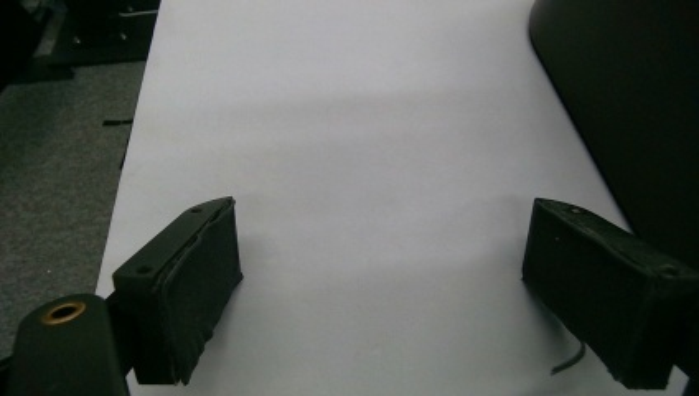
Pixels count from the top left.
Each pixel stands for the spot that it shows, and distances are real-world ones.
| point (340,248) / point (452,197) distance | 1.9 in. |
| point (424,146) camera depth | 5.9 in. |
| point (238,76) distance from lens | 6.6 in. |
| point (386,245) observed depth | 5.1 in. |
